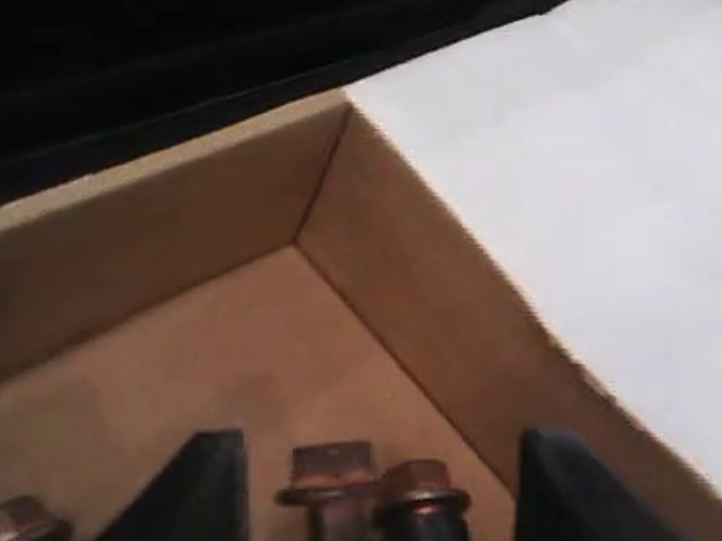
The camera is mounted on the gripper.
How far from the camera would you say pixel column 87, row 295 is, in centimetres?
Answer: Depth: 17.2cm.
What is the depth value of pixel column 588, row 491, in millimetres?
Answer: 98mm from the camera.
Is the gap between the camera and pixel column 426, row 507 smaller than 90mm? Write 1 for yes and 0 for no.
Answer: 0
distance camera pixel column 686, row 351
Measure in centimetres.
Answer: Depth: 24.9cm.
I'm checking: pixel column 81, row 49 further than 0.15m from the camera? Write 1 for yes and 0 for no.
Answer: 1
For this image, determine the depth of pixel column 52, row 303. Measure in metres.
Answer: Estimated at 0.165m.
